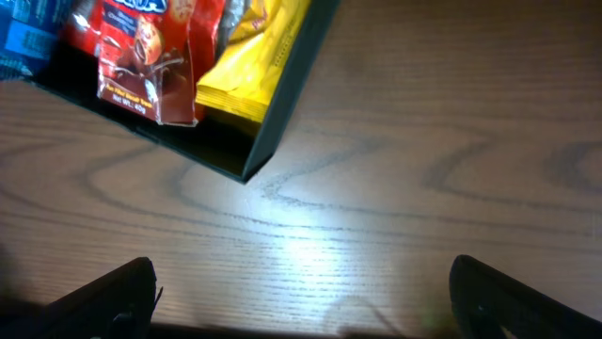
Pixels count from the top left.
the yellow packet located at (237, 86) offset from fingertips (centimetres; positive means right and up and forward) ... [-3.8, +3.9, +11.8]
